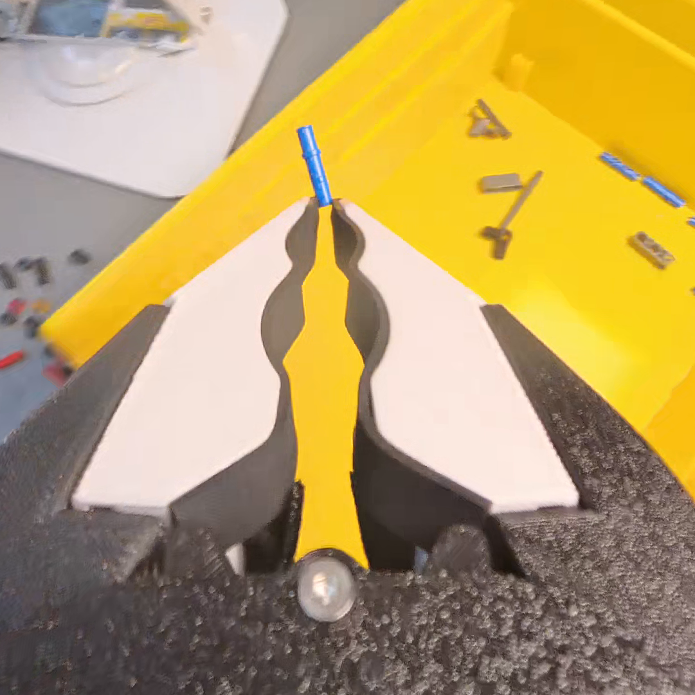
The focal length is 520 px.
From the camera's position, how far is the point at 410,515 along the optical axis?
3.06 inches

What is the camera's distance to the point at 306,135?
5.48 inches

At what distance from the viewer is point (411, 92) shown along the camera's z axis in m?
0.240

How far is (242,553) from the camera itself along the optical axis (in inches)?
9.40

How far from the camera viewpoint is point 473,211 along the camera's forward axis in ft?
0.929

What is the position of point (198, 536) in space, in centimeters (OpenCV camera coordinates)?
(-1.7, 2.0, 6.3)

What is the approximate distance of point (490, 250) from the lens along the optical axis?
0.917 ft

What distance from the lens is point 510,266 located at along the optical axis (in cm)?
27.8

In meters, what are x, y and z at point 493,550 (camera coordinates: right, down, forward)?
(0.017, 0.022, 0.066)

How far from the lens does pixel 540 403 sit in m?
0.080

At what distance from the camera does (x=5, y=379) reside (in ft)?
0.930
